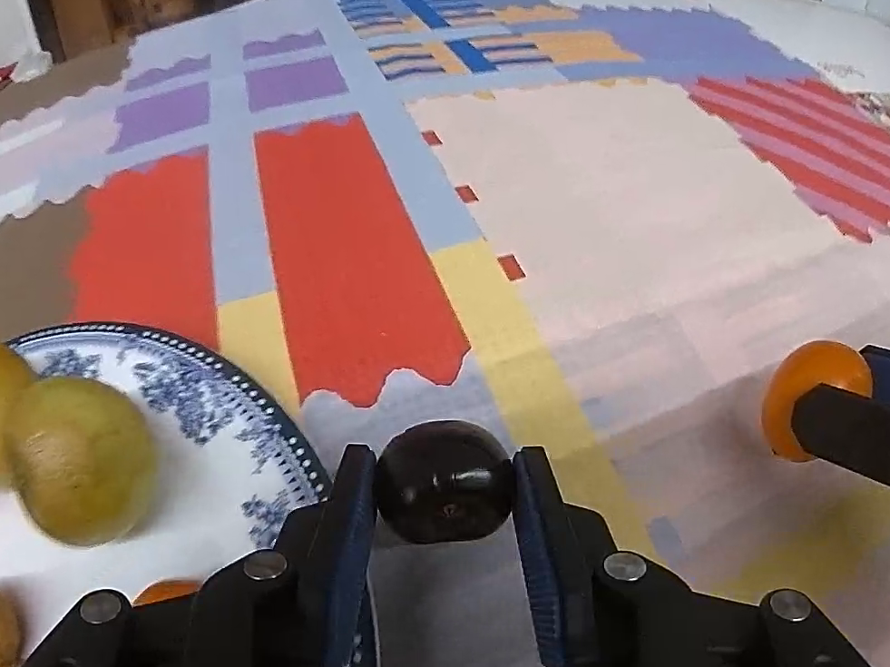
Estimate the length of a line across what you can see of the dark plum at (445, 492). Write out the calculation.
True span: about 2.6 cm
Endpoints: (440, 421), (449, 542)
Apparent span = sqrt((449 - 440)^2 + (542 - 421)^2) = 121 px
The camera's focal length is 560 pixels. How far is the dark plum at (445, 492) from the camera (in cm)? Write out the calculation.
Distance = focal length * true span / apparent span = 560 * 2.6 / 121 = 12.0 cm
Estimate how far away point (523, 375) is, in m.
0.187
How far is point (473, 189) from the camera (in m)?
0.251
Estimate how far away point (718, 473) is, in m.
0.163
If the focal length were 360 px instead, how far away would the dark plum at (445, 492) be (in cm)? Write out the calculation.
Distance = focal length * true span / apparent span = 360 * 2.6 / 121 = 7.7 cm
